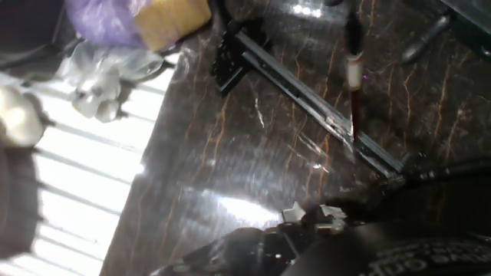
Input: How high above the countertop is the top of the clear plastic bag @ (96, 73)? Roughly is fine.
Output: 62 mm
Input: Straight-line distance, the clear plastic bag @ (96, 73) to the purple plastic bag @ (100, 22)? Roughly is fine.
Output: 64 mm
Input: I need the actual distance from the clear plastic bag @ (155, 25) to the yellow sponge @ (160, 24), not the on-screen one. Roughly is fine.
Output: 7 mm
